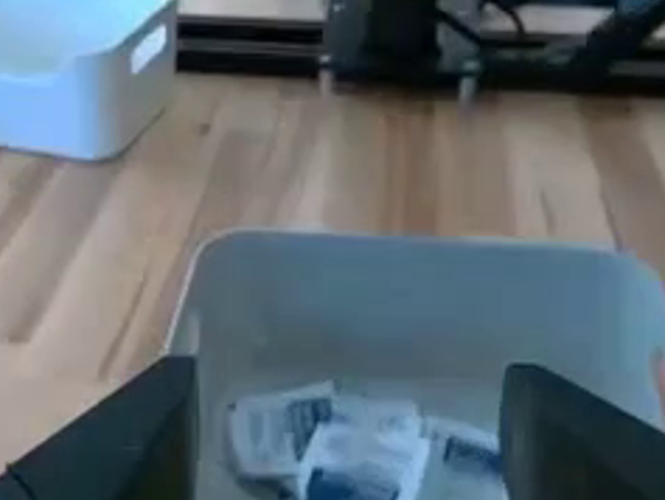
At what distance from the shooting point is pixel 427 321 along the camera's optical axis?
45.2 cm

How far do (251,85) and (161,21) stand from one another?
0.374 feet

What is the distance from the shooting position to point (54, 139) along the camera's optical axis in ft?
2.00

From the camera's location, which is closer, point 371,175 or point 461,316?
point 461,316

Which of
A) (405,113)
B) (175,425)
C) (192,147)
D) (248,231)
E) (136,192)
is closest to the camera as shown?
(175,425)

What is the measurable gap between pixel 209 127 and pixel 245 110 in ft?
0.16

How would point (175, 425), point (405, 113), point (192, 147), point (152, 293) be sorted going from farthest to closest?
point (405, 113), point (192, 147), point (152, 293), point (175, 425)

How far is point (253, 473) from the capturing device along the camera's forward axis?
0.39 metres

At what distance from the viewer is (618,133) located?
2.308 feet

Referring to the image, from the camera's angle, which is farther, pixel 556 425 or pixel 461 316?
pixel 461 316

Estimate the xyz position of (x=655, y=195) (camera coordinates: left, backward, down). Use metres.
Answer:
(-0.214, -0.616, -0.036)

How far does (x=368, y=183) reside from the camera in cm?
59.3

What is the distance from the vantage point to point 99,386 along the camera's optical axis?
435mm

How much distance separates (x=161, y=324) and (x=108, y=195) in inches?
5.25

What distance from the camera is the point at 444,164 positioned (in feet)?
2.04

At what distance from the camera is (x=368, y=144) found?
65.8cm

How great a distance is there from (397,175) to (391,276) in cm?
17.1

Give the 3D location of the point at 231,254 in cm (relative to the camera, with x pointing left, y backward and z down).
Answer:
(4.8, -42.8, 0.2)

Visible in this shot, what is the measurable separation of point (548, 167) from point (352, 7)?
27.2cm

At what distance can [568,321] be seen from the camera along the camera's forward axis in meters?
0.45

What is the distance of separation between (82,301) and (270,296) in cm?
11.0

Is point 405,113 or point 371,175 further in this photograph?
point 405,113

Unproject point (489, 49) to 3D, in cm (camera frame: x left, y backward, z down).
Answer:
(-13.3, -78.6, -17.1)
